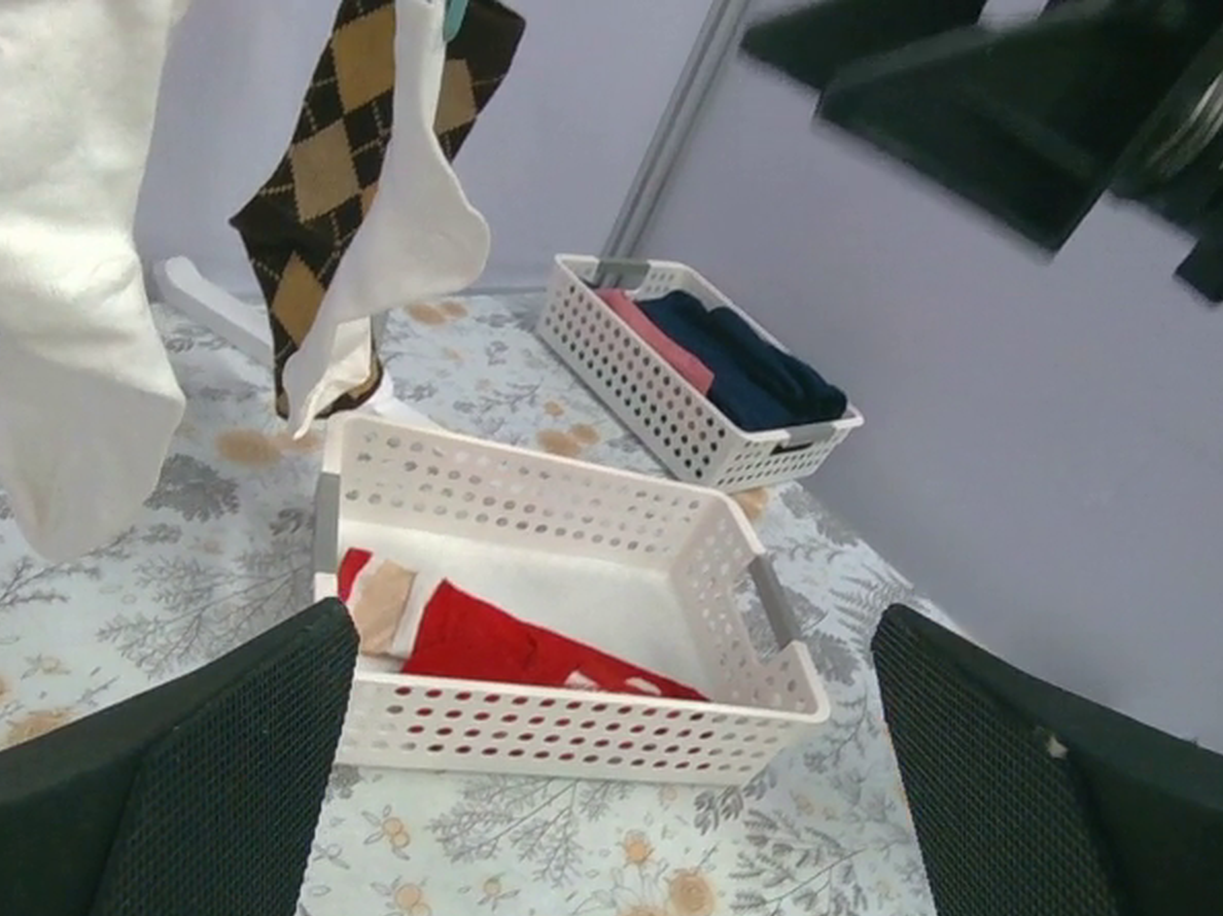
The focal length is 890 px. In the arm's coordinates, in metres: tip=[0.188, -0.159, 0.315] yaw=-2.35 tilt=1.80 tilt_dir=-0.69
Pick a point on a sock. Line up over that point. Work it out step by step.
Sock: pixel (295, 225)
Spot straight below the gripper: below the picture
Gap right in the picture ~ -0.141 m
Gap up in the picture ~ 0.350 m
Picture right, in the arm's axes = (cos(yaw), sin(yaw)) = (cos(-2.35), sin(-2.35)) = (-0.703, -0.711)
Picture up, in the arm's axes = (-sin(yaw), cos(yaw)) = (0.711, -0.703)
Move = gap right * picture right + gap up * picture up = -0.141 * (-0.703, -0.711) + 0.350 * (0.711, -0.703) = (0.348, -0.146) m
Goal = tip + move = (0.188, -0.159) + (0.348, -0.146) = (0.536, -0.305) m
Distance to move = sqrt(0.348**2 + (-0.146)**2) = 0.377 m
Already lined up (within 0.02 m)? 0.377 >= 0.02, so no
